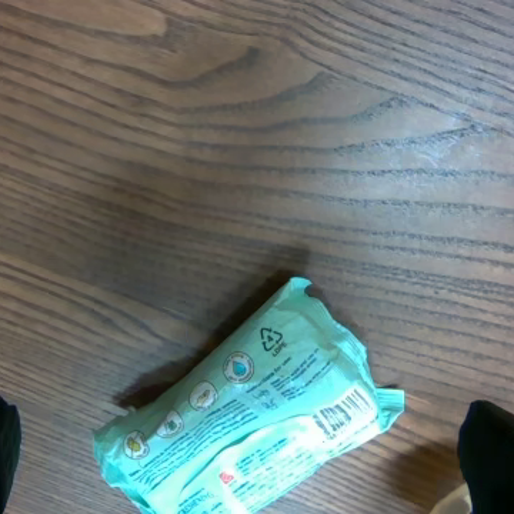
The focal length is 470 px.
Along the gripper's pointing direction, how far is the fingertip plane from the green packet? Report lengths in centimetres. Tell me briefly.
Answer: Around 7.6 centimeters forward.
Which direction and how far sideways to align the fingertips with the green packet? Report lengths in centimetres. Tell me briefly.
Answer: From here, 1.9 centimeters to the right.
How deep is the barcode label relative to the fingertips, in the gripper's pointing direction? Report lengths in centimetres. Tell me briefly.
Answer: Approximately 7.6 centimeters.
